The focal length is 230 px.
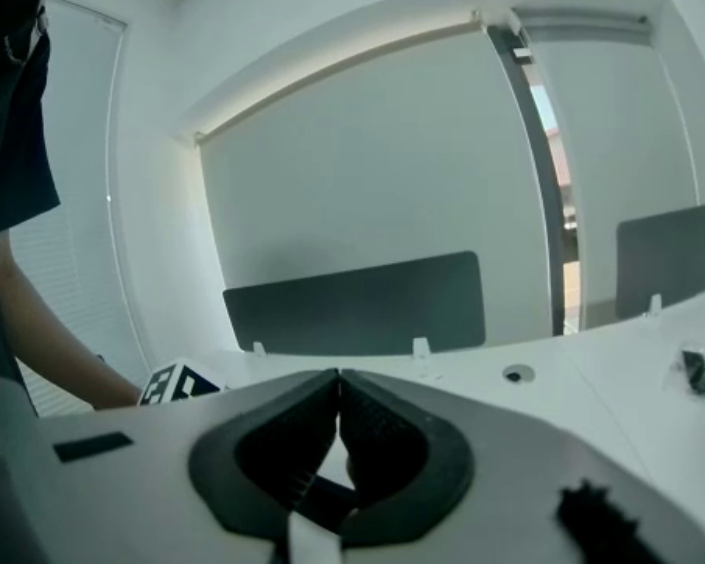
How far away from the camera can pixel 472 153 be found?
57.0cm

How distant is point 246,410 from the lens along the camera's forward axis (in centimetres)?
6.8

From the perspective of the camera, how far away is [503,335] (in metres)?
0.687

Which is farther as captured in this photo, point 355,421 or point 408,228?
point 408,228

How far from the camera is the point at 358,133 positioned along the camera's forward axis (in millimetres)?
637

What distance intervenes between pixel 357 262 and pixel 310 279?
0.178 m

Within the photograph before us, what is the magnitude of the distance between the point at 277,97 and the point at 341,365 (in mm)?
928

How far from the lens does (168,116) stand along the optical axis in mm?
682

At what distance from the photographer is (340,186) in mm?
700

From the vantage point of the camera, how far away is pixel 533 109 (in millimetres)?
527

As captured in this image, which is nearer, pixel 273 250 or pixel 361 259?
pixel 361 259

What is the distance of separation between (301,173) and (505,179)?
25.11 inches

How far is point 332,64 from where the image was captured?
59.0 centimetres

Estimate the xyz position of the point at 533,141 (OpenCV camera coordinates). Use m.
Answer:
(0.578, -0.421, 0.557)

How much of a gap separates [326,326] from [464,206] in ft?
1.727

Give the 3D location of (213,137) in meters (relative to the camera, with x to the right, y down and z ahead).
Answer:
(-0.592, -0.601, 0.790)

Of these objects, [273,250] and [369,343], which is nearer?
[369,343]

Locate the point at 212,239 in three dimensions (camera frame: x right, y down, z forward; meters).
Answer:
(-0.626, -0.179, 0.936)

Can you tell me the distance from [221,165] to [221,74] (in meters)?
0.362

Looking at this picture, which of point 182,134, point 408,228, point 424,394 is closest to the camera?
point 424,394

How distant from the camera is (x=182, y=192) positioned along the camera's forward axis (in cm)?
80.2

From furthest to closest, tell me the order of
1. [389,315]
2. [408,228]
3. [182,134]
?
[182,134]
[408,228]
[389,315]

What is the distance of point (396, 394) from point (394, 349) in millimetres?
571
